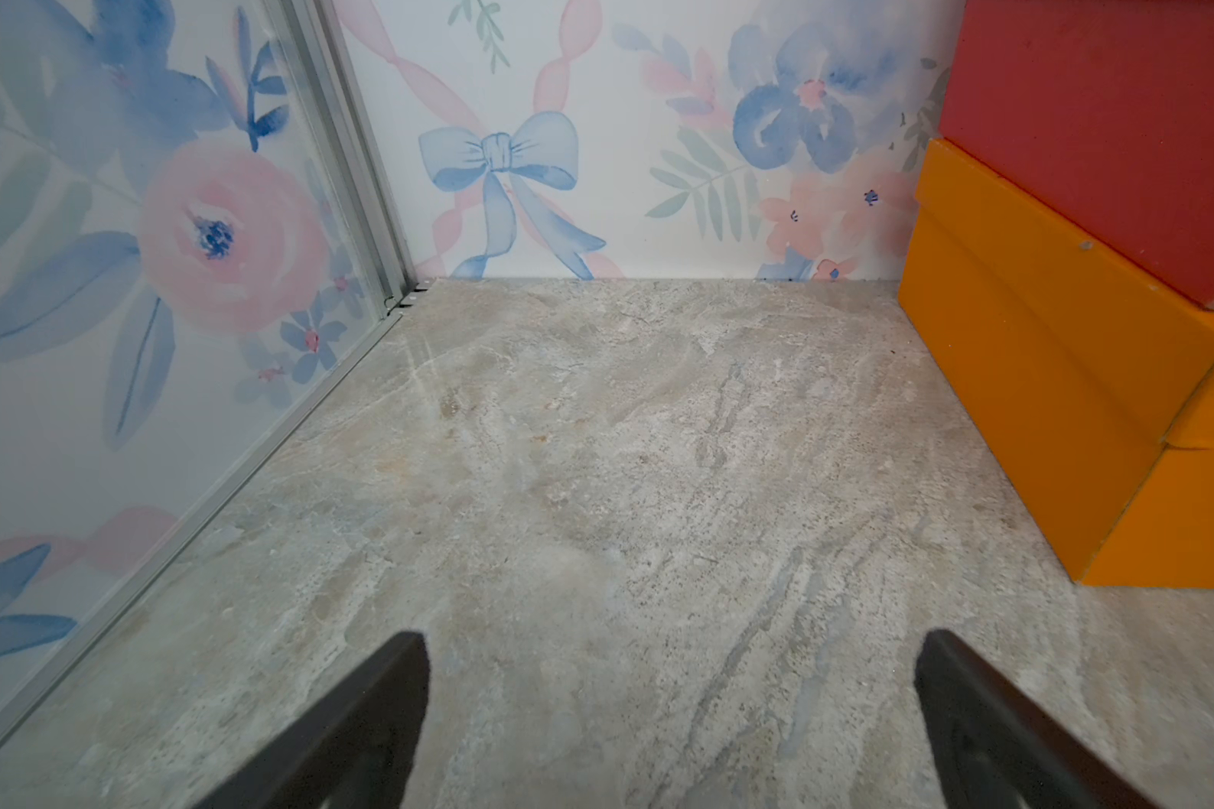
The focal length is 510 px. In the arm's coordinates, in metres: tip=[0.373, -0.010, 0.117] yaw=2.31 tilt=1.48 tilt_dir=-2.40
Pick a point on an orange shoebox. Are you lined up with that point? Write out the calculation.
Orange shoebox: pixel (1204, 447)
Going straight down, the gripper lands: below the image
Error right in the image ≈ 0.178 m
Error up in the image ≈ 0.078 m
Image right, in the arm's axes = (cos(yaw), sin(yaw)) = (cos(2.31), sin(2.31)) = (-0.674, 0.739)
Image up, in the arm's axes = (-sin(yaw), cos(yaw)) = (-0.739, -0.674)
Move = error right · image right + error up · image up = 0.178 · (-0.674, 0.739) + 0.078 · (-0.739, -0.674) = (-0.178, 0.079) m
Goal = tip + move = (0.373, -0.010) + (-0.178, 0.079) = (0.195, 0.069) m
Length of the move = √((-0.178)² + 0.079²) = 0.195 m
Lined up (within 0.02 m)? 0.195 ≥ 0.02, so no
